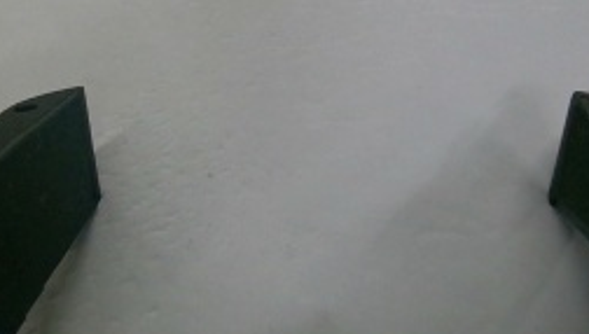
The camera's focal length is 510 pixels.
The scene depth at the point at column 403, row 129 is 10.9 cm.
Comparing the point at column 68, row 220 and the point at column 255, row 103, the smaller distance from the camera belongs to the point at column 68, row 220.
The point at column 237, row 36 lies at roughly 11.4 cm from the camera.
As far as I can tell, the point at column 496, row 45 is 11.7 cm from the camera.
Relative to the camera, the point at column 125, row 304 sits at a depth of 9.4 cm.
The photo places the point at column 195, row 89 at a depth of 10.9 cm.
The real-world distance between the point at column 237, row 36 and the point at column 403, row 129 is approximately 4.3 cm.
